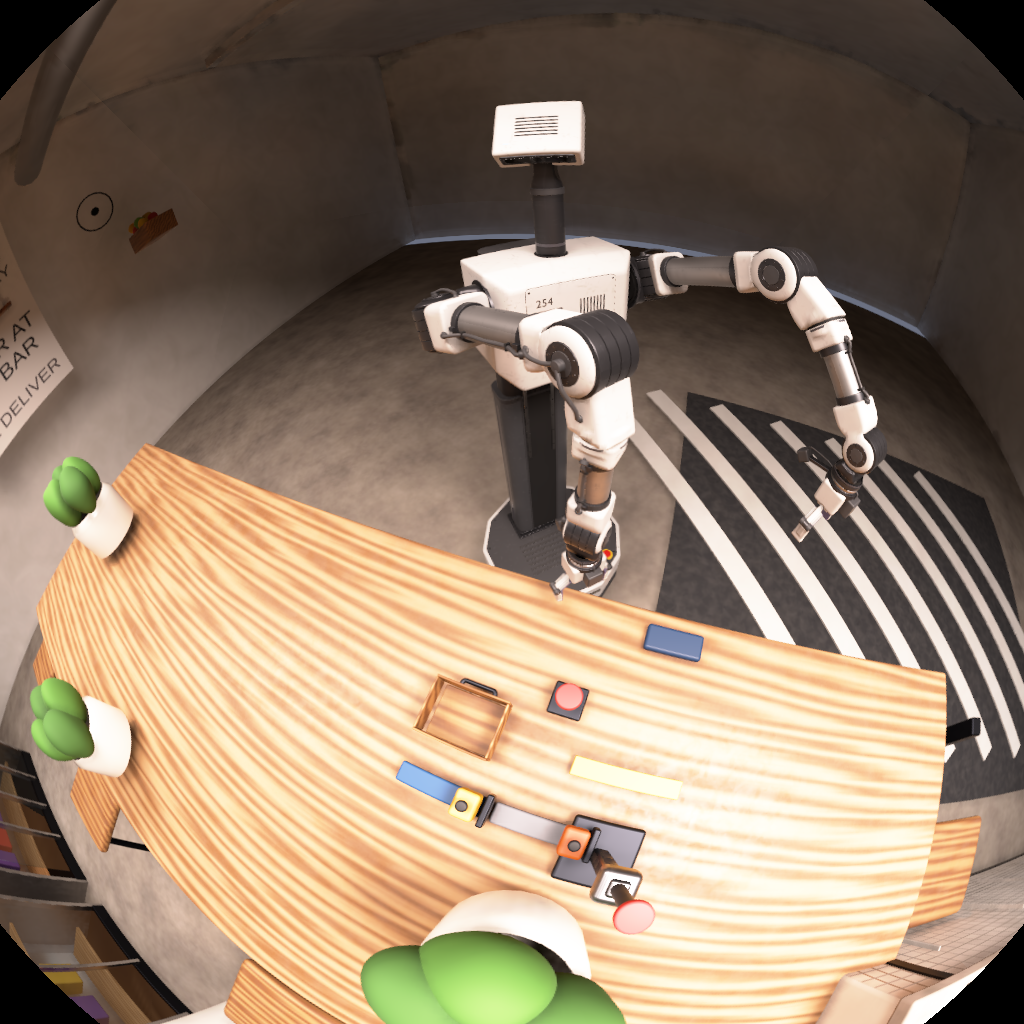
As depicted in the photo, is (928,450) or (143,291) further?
(143,291)

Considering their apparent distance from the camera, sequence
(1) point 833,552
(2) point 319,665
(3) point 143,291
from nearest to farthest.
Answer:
(2) point 319,665 < (1) point 833,552 < (3) point 143,291

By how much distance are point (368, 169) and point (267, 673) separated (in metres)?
6.999

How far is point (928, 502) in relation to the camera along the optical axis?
167.7cm

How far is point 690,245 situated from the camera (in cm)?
459.0

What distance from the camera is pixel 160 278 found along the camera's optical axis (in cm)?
241.4

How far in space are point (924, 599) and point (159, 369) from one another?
21.540 feet

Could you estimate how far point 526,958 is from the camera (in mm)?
243

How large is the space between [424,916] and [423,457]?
2182 mm

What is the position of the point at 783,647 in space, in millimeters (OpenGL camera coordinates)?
(616, -308, -717)

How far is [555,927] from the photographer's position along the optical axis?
1.104ft

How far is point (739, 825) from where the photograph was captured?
509mm

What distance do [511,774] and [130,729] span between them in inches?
45.98

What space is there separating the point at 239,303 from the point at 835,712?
5.752m

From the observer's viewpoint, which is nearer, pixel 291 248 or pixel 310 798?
pixel 310 798

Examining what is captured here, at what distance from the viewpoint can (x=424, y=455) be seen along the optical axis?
2.320 m

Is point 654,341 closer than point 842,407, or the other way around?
point 842,407

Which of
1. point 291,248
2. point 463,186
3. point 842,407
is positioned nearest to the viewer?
point 842,407

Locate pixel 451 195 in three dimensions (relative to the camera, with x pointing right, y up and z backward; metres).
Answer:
(-1.024, 5.357, -5.159)

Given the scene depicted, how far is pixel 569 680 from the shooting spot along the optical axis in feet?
2.462

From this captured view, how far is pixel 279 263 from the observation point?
12.427 ft

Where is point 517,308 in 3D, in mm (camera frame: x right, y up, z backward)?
(10, 375, -665)

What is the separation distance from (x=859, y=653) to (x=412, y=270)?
6.097 meters
